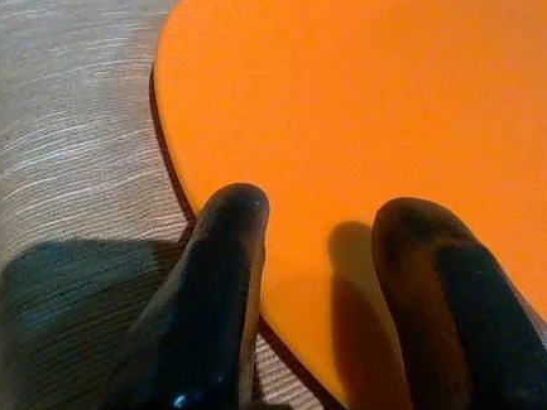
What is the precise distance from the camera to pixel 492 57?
16.6 centimetres

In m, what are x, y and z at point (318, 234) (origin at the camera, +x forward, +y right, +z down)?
(0.119, 0.011, 0.007)

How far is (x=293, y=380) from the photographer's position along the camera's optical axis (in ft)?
0.336

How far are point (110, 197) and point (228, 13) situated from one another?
0.263ft

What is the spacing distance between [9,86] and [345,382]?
0.416 feet

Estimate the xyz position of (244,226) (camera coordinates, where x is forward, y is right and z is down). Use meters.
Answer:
(0.086, -0.005, 0.004)

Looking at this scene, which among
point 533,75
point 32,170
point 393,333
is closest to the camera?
point 393,333

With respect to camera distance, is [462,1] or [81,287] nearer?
[81,287]

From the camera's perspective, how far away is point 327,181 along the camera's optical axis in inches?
5.08

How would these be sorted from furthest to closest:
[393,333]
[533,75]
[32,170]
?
[533,75] > [32,170] > [393,333]

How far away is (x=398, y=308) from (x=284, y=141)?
0.204ft

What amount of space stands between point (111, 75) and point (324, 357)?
10.5 cm

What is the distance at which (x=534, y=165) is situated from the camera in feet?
0.444

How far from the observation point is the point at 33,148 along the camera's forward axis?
135mm

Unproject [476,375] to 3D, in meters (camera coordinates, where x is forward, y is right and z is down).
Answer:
(0.060, 0.024, 0.020)

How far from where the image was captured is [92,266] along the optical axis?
11.4 centimetres

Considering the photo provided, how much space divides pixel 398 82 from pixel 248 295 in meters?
0.105

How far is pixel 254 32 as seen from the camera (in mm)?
163

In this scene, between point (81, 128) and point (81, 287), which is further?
point (81, 128)

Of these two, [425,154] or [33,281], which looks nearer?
[33,281]

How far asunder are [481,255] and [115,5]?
156 mm

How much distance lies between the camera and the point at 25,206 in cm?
12.4

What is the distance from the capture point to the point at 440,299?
70 mm
